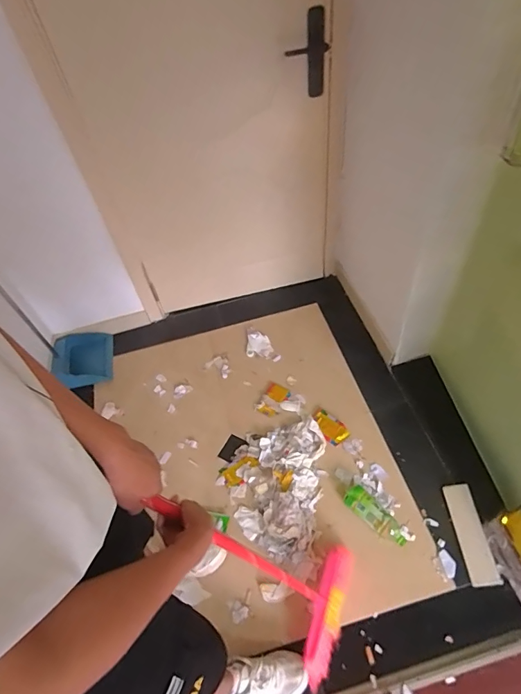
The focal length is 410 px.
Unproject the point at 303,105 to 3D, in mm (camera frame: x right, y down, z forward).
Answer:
(136, -770, 1300)

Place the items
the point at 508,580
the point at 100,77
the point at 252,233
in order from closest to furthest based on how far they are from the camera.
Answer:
the point at 508,580 → the point at 100,77 → the point at 252,233

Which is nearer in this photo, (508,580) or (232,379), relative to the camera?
(508,580)

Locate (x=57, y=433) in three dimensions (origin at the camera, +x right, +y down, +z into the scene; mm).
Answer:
(-179, 77, 359)

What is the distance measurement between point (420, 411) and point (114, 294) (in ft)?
4.041

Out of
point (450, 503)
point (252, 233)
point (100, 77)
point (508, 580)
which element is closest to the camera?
point (508, 580)

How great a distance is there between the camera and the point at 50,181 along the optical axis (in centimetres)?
129.3

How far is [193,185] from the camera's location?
1.561 meters

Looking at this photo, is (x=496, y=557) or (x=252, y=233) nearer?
(x=496, y=557)

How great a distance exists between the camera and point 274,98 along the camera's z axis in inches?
51.31

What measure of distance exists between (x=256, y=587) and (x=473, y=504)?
66.8 cm

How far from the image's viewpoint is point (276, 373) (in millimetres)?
1580

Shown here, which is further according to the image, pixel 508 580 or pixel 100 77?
pixel 100 77

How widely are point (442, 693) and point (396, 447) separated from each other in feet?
2.030

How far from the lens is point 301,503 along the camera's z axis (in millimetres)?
1241

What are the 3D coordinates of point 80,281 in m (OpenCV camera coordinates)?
(-0.696, -0.252, 1.573)

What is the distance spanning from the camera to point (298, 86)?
1259 mm

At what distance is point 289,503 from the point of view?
123.4 cm

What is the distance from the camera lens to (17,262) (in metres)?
1.457

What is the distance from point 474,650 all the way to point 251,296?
137.6 centimetres

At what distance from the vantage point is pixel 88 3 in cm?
119.2

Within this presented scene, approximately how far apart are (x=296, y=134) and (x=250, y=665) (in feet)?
5.031

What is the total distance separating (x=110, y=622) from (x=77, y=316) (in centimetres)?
148.2
